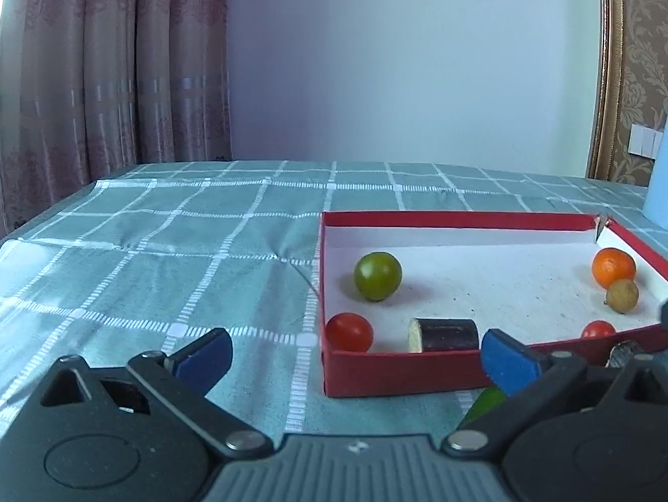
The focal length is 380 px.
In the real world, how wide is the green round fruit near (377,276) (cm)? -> 3.5cm
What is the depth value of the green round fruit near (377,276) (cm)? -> 26.0cm
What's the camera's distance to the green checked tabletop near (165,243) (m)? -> 0.339m
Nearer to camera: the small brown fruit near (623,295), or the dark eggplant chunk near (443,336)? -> The dark eggplant chunk
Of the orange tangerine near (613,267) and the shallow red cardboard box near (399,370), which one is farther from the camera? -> The orange tangerine
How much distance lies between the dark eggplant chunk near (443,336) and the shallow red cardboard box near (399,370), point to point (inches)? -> 1.1in
